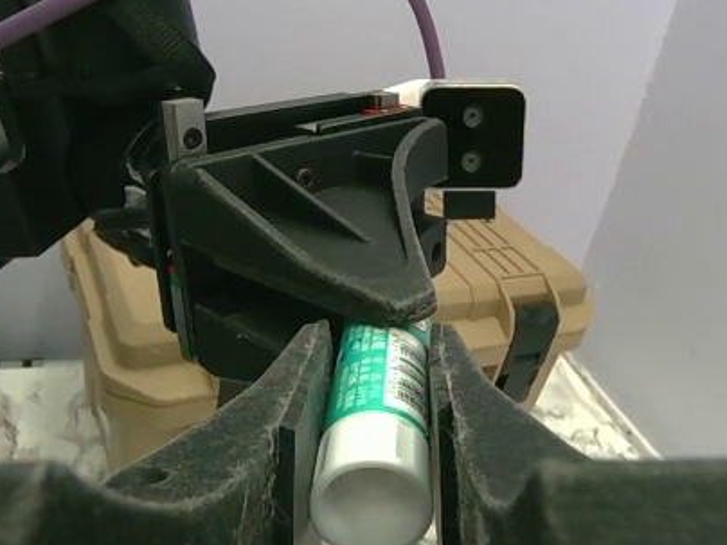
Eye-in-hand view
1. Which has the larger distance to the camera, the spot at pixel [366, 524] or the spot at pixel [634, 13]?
the spot at pixel [634, 13]
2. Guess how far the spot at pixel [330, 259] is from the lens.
16.5 cm
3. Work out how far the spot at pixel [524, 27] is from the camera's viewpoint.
73.9 cm
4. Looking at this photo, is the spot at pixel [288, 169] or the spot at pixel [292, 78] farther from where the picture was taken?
the spot at pixel [292, 78]
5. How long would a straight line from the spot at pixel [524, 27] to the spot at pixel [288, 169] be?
61.6 cm
